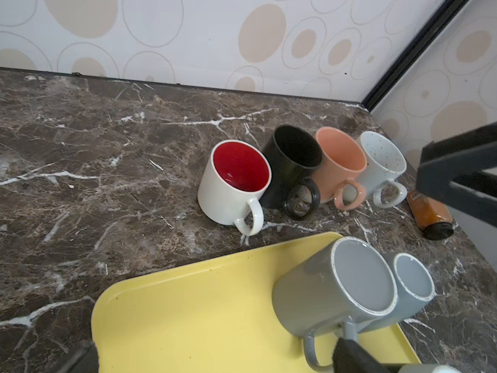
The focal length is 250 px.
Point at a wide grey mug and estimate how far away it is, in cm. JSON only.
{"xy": [338, 291], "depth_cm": 23.0}
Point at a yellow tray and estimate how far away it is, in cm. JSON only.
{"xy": [203, 370], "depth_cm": 26.3}
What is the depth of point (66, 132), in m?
0.37
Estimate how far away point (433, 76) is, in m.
0.63
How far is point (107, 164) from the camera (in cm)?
36.3
